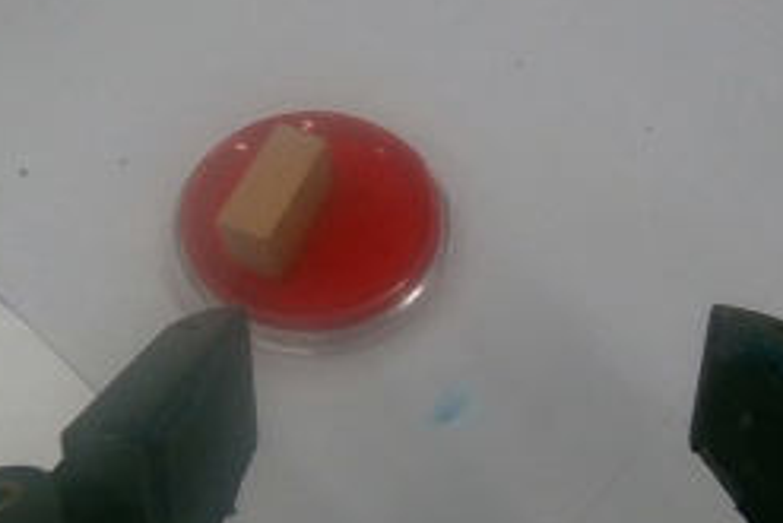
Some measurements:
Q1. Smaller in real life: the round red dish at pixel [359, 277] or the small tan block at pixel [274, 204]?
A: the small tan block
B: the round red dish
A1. A

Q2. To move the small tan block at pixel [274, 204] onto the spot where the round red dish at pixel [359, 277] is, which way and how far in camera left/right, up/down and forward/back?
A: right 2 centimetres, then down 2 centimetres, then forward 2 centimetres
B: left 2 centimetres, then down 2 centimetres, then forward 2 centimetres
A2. A

